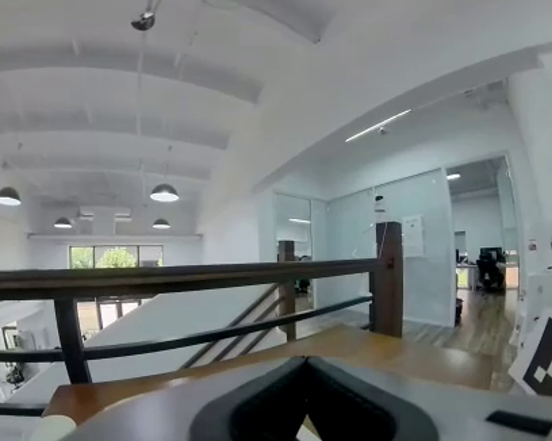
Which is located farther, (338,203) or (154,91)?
(338,203)

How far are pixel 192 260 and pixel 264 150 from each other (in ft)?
12.332

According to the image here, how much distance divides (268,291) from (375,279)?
1475mm

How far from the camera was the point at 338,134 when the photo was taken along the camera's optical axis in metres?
1.831

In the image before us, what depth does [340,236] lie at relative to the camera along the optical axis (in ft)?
13.217

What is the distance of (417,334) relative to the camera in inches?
78.26

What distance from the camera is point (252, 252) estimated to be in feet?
11.383

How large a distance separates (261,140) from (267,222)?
4.455 ft

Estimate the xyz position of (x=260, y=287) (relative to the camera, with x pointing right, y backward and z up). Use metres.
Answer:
(-0.195, -2.321, -0.784)

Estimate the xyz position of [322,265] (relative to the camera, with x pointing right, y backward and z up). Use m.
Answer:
(0.208, -0.880, -0.201)

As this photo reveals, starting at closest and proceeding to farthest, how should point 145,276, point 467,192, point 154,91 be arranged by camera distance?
point 145,276 < point 154,91 < point 467,192

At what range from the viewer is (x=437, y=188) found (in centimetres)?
254.5

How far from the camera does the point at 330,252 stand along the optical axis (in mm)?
4192

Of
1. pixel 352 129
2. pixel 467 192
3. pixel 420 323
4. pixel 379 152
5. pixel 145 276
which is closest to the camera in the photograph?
pixel 145 276

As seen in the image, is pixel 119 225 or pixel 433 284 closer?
pixel 433 284

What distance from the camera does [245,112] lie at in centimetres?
363.8

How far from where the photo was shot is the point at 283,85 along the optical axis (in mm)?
2654

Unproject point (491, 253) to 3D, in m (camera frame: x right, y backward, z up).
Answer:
(5.213, -3.336, -0.572)

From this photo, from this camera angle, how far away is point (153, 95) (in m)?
2.858

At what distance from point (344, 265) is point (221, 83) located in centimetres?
330.8

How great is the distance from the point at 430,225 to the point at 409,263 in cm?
69.7

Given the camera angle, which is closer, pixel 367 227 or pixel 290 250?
pixel 290 250

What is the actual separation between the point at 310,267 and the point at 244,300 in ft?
5.236
